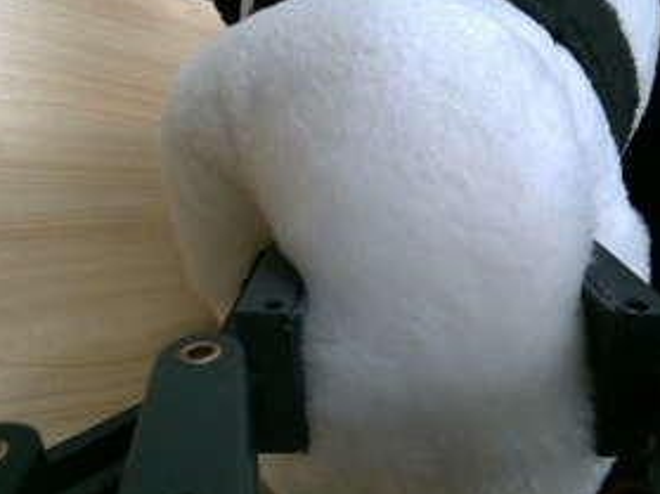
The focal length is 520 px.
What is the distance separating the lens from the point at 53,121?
236 millimetres

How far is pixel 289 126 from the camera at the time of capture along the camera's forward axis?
0.088m

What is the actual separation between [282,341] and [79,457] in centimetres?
3.1

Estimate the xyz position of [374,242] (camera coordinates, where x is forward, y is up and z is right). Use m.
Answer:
(0.082, 0.001, 0.007)

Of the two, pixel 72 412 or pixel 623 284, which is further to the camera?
pixel 72 412

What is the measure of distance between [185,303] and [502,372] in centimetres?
16.4

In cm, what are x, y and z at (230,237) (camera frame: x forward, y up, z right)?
(11.1, 0.2, -2.1)

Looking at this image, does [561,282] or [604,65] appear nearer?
[561,282]

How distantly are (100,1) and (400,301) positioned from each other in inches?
12.14

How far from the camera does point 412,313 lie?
8.1 cm

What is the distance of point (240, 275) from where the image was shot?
119mm

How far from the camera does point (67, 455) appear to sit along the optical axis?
0.071 meters

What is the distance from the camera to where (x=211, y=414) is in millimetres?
62

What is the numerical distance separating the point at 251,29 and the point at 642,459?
10.0 cm

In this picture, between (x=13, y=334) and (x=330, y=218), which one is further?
(x=13, y=334)

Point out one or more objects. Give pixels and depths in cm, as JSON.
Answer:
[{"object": "plush panda", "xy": [434, 190], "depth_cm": 8.0}]

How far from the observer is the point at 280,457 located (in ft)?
0.291

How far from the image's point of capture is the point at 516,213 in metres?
0.078
